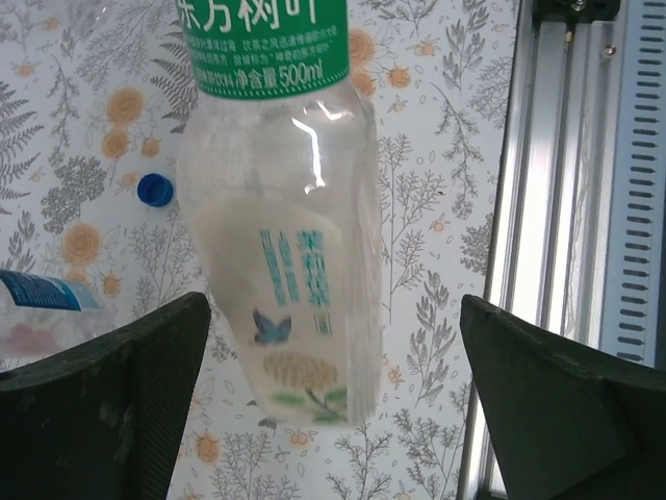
Looking at this photo, which side of the tall green-label bottle @ (x=278, y=172) holds the blue cap @ (x=156, y=188), right or left?
Left

Rebuilding this photo as paper cutout layers, should the blue cap @ (x=156, y=188) be placed in front of the tall green-label bottle @ (x=278, y=172)?
No

From the middle of the image, which direction, right or left, should a sideways sweep go so that it meets the blue cap @ (x=156, y=188) on its way to the border?
Left

Would the blue cap @ (x=156, y=188) lead if the tall green-label bottle @ (x=278, y=172) and the blue cap @ (x=156, y=188) got reeled in toward the camera together?
No

